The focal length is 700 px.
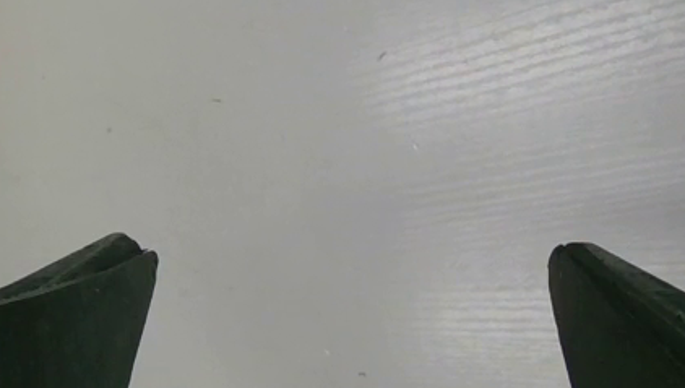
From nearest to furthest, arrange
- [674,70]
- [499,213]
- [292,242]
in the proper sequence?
[674,70] < [499,213] < [292,242]

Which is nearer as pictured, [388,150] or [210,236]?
[388,150]

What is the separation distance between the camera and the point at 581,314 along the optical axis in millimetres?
129

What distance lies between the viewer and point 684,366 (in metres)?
0.090

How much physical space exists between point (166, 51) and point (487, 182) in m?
0.207

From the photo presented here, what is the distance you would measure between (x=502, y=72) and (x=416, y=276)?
0.354ft

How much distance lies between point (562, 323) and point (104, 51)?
36.9cm

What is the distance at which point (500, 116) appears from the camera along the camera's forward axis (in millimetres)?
311

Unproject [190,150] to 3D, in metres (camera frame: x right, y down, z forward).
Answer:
(-0.088, -0.026, 0.410)

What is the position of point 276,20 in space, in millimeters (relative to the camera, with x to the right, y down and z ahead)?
(-34, -91, 366)

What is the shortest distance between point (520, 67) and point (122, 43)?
0.810 feet

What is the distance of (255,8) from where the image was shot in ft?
1.218

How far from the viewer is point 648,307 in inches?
4.00

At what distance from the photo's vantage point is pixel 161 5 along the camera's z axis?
0.405m

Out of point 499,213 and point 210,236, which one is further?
point 210,236

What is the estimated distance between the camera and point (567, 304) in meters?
0.138

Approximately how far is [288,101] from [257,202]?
0.060m

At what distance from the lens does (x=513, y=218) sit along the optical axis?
31.6cm

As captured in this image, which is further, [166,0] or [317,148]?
[166,0]

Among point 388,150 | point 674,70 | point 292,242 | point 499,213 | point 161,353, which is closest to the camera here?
point 674,70

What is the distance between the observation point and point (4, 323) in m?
0.094

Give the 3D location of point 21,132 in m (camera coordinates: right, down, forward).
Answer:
(-0.222, -0.043, 0.488)

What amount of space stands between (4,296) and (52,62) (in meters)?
0.396
